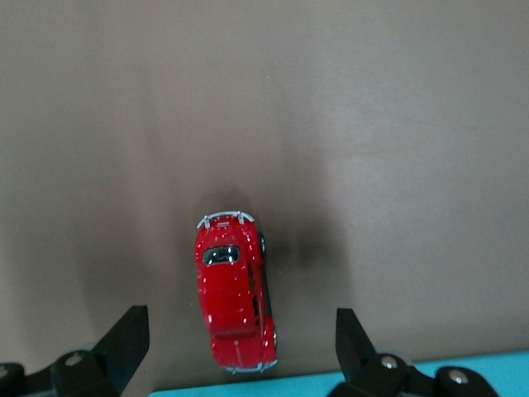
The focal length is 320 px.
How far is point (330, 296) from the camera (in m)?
0.227
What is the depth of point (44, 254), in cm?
24.9
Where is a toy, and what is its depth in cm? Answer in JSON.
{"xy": [230, 248], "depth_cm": 20.1}
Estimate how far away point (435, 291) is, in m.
0.217
